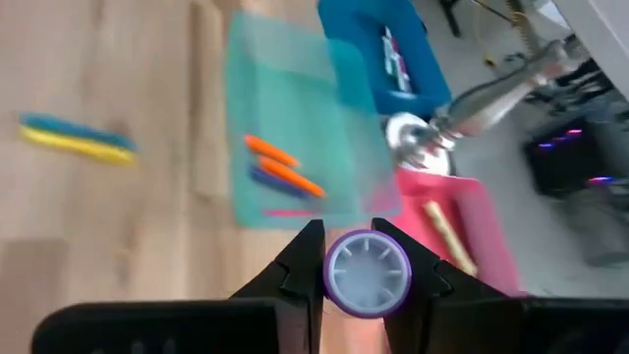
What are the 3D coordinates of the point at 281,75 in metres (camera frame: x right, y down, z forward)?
(-0.055, -0.145, 0.453)

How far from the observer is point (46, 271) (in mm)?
243

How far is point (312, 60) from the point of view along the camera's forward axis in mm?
455

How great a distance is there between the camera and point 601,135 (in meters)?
2.149

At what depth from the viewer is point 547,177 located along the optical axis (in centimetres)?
236.8

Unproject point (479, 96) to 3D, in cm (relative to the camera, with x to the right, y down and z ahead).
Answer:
(19.6, -9.9, 39.0)

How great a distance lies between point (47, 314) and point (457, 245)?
1.525 feet

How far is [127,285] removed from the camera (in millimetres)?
266

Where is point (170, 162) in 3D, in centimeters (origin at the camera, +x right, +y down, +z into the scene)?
(-15.3, -1.5, 32.5)

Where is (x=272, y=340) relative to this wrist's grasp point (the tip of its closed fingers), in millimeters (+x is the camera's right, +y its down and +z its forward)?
(-16, 1, -72)

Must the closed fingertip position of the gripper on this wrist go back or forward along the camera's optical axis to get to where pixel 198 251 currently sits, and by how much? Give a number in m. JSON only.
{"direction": "forward", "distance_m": 0.195}

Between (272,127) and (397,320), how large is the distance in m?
0.353

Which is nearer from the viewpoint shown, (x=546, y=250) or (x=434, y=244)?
(x=434, y=244)

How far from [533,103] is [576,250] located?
1350 millimetres

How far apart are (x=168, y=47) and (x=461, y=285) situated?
1.369ft

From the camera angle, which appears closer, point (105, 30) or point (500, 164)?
point (105, 30)

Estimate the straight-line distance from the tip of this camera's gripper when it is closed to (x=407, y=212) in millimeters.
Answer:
377

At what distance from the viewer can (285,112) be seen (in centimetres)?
42.8

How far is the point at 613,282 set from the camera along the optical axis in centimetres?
244.0

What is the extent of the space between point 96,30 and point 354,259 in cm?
40.5

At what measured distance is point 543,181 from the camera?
2.384 m

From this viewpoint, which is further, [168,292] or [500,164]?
[500,164]

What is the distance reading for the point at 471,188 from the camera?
48.0 centimetres

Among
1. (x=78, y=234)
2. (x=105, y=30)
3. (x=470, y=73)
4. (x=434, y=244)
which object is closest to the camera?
(x=78, y=234)

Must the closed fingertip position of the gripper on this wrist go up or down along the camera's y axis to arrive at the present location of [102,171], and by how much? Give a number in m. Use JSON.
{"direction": "up", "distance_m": 0.024}

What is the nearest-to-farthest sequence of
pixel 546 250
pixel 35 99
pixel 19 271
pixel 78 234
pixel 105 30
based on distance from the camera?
pixel 19 271 < pixel 78 234 < pixel 35 99 < pixel 105 30 < pixel 546 250

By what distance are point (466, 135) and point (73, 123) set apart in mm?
442
